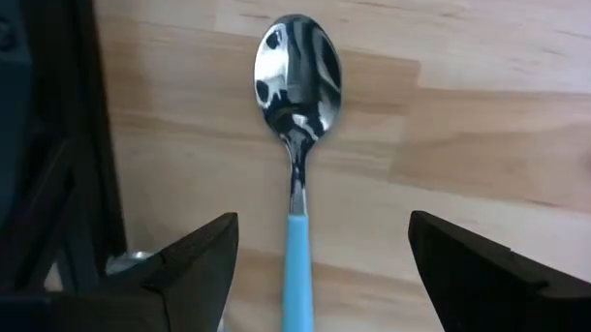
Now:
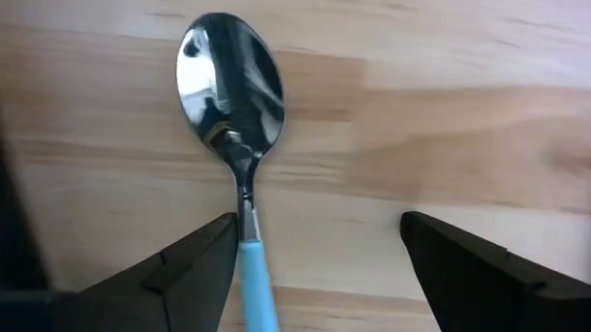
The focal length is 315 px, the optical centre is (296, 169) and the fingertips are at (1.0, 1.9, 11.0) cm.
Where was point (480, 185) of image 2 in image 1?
[516, 183]
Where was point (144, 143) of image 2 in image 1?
[221, 123]
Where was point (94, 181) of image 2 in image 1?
[174, 153]
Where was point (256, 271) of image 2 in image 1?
[299, 245]
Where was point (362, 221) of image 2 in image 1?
[403, 207]
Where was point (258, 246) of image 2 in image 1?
[304, 220]
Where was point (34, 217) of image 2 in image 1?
[120, 180]
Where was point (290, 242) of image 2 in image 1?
[333, 221]
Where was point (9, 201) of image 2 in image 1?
[106, 164]
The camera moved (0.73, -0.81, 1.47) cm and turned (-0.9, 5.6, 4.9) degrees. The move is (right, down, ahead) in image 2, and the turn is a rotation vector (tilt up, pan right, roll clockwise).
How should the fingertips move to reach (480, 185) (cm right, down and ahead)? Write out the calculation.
In image 1: (516, 183)
Lens distortion: small
With the camera's turn undone = (516, 183) rotated by (0.9, -5.6, -4.9) degrees = (473, 161)
Parallax in y = 161 - 185 = -24 px
Pixels from centre = 161 - 169 = -8 px
Depth = (focal length · move down - pixels from centre · move ahead) / parallax = (315 · (-0.81) - (-8) · 1.47) / (-24) = (-255.15 - (-11.76)) / (-24) = -243.39 / (-24) = 10.1 cm
Right of the camera = (x - centre x) · depth / focal length = (480 - 296) · 10.1 / 315 = 5.9 cm
Down from the camera = (y - centre y) · depth / focal length = (185 - 169) · 10.1 / 315 = 0.5 cm
From the fingertips = (right, down, depth) - fingertips = (5.9, 0.5, 10.1) - (1.0, 1.9, 11.0) = (4.9, -1.4, -0.9) cm
Between the fingers? maybe
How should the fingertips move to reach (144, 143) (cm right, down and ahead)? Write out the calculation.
In image 1: (221, 123)
Lens distortion: small
With the camera's turn undone = (221, 123) rotated by (0.9, -5.6, -4.9) degrees = (183, 125)
Parallax in x = 183 - 144 = 39 px
Pixels from centre = 183 - 296 = -113 px
Depth = (focal length · move right - pixels from centre · move ahead) / parallax = (315 · 0.73 - (-113) · 1.47) / 39 = (229.95 - (-166.11)) / 39 = 396.06 / 39 = 10.2 cm
Right of the camera = (x - centre x) · depth / focal length = (144 - 296) · 10.2 / 315 = -4.9 cm
Down from the camera = (y - centre y) · depth / focal length = (143 - 169) · 10.2 / 315 = -0.8 cm
From the fingertips = (right, down, depth) - fingertips = (-4.9, -0.8, 10.2) - (1.0, 1.9, 11.0) = (-5.9, -2.7, -0.8) cm
Between the fingers? no
